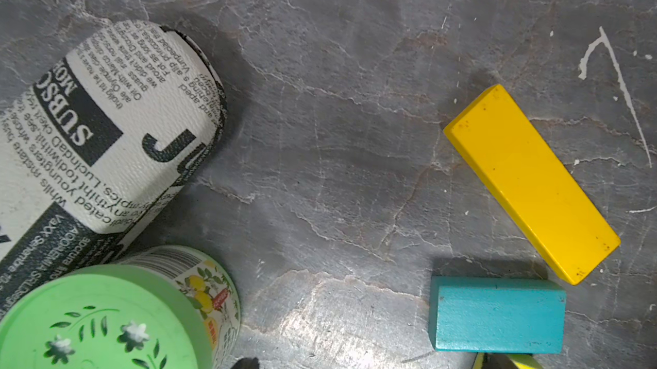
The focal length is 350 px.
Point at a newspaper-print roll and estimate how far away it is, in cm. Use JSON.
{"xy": [40, 203], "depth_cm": 12.2}
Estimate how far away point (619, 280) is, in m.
0.177
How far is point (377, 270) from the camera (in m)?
0.170
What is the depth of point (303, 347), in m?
0.170
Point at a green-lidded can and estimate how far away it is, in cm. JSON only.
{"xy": [110, 347], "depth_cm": 11.5}
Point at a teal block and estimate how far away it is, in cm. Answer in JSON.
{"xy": [491, 315], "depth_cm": 15.9}
